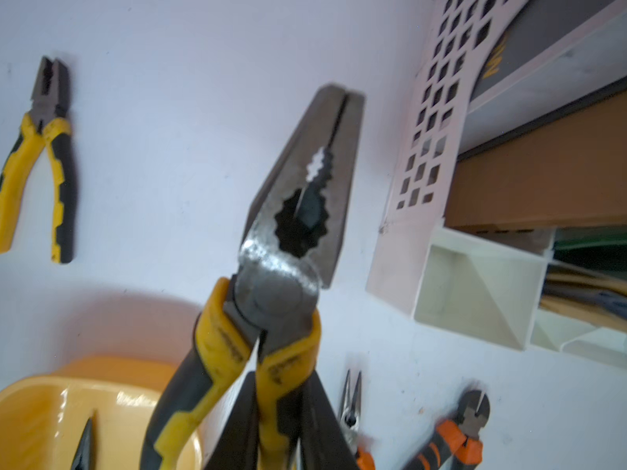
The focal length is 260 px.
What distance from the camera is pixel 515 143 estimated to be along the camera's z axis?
0.650ft

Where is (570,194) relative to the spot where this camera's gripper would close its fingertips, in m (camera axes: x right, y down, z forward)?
(0.143, -0.070, 0.059)

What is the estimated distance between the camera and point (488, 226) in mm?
205

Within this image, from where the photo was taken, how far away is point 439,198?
0.615 feet

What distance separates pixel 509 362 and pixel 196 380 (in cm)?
33.7

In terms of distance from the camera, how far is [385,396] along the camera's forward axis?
27.6 cm

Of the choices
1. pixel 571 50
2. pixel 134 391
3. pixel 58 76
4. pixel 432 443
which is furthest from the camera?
pixel 432 443

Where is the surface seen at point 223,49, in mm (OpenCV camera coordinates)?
(-91, -174, 256)

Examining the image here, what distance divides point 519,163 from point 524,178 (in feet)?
0.044

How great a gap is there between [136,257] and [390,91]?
0.979ft

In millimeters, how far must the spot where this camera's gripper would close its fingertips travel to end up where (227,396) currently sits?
202

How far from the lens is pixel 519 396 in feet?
0.981

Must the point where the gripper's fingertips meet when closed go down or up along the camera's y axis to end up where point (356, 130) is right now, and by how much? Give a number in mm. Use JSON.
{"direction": "up", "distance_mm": 78}

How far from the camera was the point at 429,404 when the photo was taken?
284mm

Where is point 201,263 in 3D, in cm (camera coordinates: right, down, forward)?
(-11.1, 2.6, 25.0)

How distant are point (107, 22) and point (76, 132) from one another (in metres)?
0.106

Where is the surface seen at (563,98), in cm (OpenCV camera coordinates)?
(13.6, -7.0, 16.0)

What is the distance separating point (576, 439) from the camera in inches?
12.16

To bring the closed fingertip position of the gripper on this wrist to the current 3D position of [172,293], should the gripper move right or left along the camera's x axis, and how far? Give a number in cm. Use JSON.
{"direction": "left", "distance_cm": 12.9}

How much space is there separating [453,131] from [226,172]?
7.58 inches

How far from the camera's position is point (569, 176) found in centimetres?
15.6

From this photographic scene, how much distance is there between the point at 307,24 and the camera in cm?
26.9

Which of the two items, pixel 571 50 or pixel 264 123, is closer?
pixel 571 50

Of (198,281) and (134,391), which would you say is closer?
(134,391)

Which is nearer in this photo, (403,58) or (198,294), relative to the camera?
(198,294)

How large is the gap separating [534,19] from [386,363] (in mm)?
263

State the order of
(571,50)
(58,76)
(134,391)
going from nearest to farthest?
1. (571,50)
2. (134,391)
3. (58,76)
